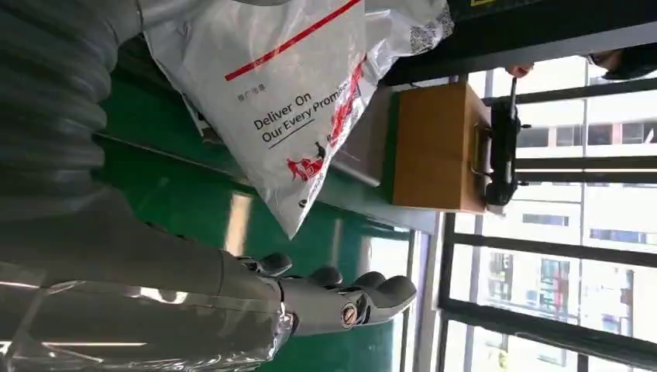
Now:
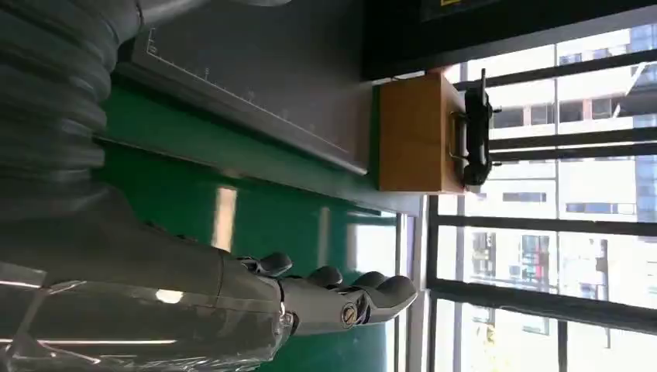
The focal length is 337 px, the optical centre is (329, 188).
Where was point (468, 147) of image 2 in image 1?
[492, 164]
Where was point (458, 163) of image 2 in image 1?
[480, 180]
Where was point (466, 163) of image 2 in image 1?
[489, 180]
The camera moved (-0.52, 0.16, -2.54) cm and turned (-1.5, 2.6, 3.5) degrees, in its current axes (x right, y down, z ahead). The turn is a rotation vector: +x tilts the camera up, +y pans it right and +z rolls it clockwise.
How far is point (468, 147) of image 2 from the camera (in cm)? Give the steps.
In image 1: (492, 164)
Lens distortion: small
Corrected for the turn = (492, 164) rotated by (1.5, -2.6, -3.5) degrees = (472, 146)
Shift in x = 472 - 468 = 4 px, too small to triangulate
Depth by eye ~ 56.4 cm
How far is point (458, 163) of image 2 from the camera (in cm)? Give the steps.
In image 1: (480, 180)
Lens distortion: small
Corrected for the turn = (480, 180) rotated by (1.5, -2.6, -3.5) degrees = (461, 163)
Shift in x = 461 - 458 = 3 px, too small to triangulate
Depth by eye ~ 57.9 cm
